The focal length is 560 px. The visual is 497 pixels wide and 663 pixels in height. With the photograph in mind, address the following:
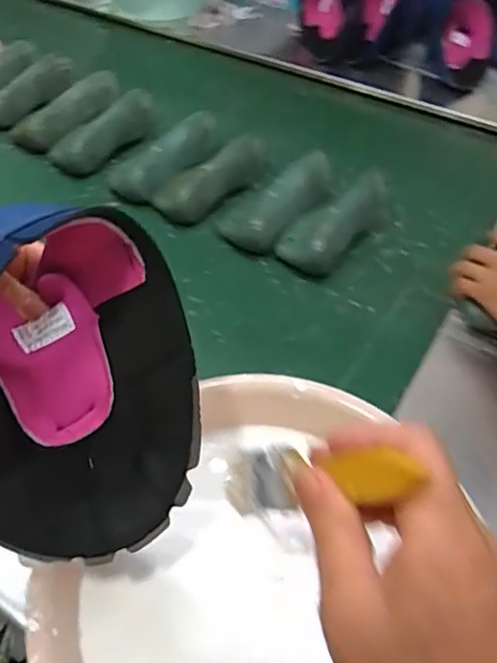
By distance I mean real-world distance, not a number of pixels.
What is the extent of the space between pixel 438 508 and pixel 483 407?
50.7 centimetres

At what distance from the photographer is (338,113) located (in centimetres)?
113.0

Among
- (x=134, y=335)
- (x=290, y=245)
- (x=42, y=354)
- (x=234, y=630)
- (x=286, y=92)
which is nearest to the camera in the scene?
(x=42, y=354)

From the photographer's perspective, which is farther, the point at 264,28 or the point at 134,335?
the point at 264,28

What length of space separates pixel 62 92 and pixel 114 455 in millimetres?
843

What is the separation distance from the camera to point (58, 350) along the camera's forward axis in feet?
1.059

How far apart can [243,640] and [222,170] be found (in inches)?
25.40

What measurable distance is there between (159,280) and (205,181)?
53.4cm

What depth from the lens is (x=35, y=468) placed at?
0.337 metres

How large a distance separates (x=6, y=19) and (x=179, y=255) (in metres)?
0.957

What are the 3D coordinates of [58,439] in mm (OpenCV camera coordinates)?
(-117, 66, 341)

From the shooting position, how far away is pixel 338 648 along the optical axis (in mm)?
210

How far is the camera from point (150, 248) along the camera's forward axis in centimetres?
33.1

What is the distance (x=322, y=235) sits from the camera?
776 mm

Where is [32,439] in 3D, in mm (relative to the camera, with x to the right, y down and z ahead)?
(-127, 64, 325)

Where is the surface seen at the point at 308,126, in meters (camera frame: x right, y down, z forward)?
(0.118, -0.409, 1.116)

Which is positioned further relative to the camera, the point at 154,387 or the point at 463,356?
the point at 463,356

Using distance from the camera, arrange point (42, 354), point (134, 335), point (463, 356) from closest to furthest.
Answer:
point (42, 354) → point (134, 335) → point (463, 356)

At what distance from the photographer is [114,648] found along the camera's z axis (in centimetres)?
39.3

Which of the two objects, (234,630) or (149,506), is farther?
(234,630)

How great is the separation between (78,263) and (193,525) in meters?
0.222

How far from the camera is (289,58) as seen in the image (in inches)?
48.90

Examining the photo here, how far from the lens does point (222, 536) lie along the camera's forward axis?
43.7 centimetres
